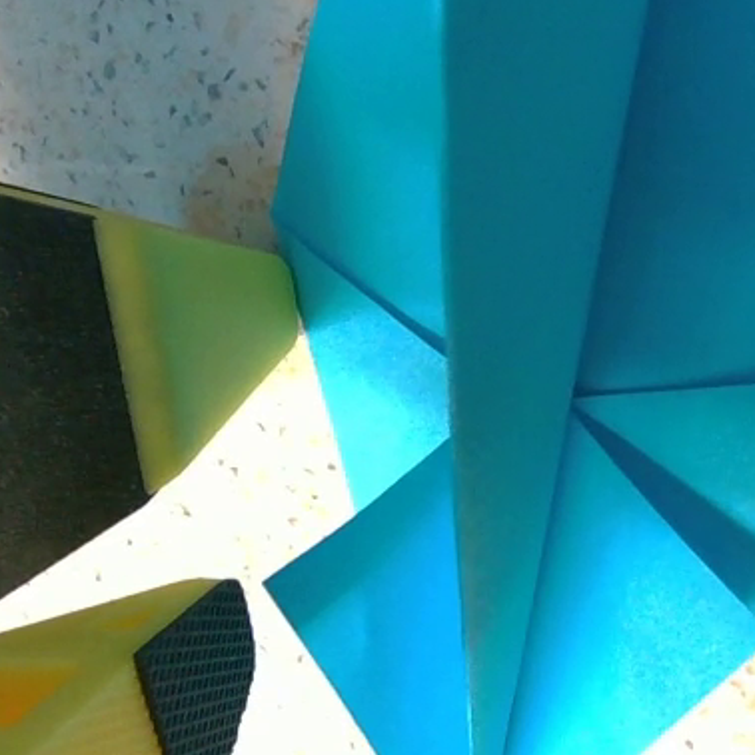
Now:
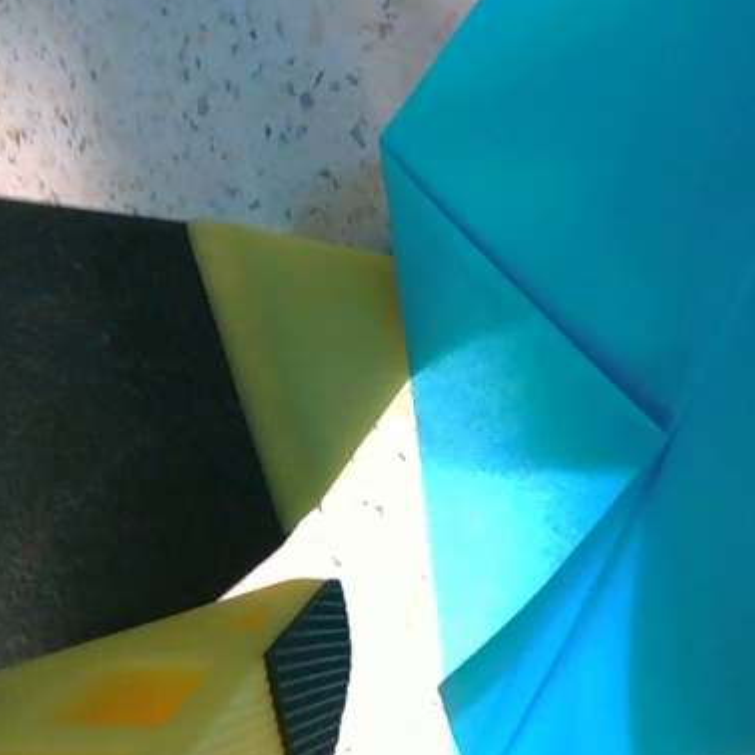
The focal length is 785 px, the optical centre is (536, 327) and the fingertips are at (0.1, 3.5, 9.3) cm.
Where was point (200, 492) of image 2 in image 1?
[74, 454]
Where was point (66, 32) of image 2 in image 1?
out of view
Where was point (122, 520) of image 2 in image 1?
[2, 470]
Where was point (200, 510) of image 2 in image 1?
[72, 470]
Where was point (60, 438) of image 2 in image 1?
out of view
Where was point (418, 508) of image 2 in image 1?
[270, 469]
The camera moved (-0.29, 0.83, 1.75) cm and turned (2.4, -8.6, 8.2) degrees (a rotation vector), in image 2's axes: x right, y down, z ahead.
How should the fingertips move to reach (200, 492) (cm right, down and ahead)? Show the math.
Match in image 1: (74, 454)
Lens distortion: too large to triangulate
Depth ≈ 8.1 cm
Right of the camera = (x − centre x) × depth ÷ focal length = (200 − 536) × 8.1 ÷ 785 = -3.5 cm
Down from the camera = (y − centre y) × depth ÷ focal length = (492 − 327) × 8.1 ÷ 785 = 1.7 cm
From the fingertips = (right, down, depth) − fingertips = (-3.5, 1.7, 8.1) − (0.1, 3.5, 9.3) = (-3.6, -1.8, -1.2) cm
Is that point where the fingertips would close? no
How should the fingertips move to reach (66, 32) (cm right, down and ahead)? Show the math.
Match in image 1: out of view, so can't triangulate
Depth ≈ 16.2 cm
Right of the camera ≈ -9.8 cm
Down from the camera ≈ -6.2 cm
From the fingertips = (right, down, depth) − fingertips = (-9.8, -6.2, 16.2) − (0.1, 3.5, 9.3) = (-9.9, -9.7, 6.9) cm
Is that point where the fingertips would close? no
